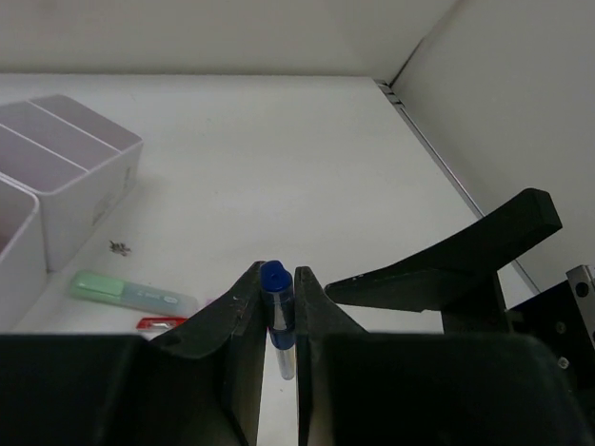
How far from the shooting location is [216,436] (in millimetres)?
67

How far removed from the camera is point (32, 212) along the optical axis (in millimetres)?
239

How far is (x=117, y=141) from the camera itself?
1.232 ft

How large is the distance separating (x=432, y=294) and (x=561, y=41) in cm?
68.7

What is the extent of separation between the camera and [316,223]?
52.3 cm

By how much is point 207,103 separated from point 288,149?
0.140 metres

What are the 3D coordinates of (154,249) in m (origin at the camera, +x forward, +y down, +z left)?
(0.402, 0.029, 0.155)

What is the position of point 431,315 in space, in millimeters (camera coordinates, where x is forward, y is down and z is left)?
(527, 131, -191)

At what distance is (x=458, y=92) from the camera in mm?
805

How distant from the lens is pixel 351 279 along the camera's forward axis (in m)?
0.208

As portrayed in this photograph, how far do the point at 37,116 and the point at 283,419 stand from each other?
0.364 meters

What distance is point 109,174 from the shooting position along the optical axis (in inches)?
13.07

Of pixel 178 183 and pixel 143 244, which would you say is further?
pixel 178 183

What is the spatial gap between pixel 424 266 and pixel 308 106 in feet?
1.737

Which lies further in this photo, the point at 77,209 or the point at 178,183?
the point at 178,183

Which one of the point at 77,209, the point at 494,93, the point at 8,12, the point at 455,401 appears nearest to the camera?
the point at 455,401

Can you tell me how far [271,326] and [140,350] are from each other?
0.299ft

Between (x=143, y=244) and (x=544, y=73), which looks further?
(x=544, y=73)

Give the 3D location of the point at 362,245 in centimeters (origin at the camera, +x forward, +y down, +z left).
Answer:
(53.9, 3.3, -9.4)

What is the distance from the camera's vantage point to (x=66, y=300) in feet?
1.111

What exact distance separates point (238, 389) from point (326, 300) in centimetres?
3.6

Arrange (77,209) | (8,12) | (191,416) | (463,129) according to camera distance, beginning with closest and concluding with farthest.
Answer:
(191,416)
(77,209)
(8,12)
(463,129)

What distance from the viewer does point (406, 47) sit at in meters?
0.810
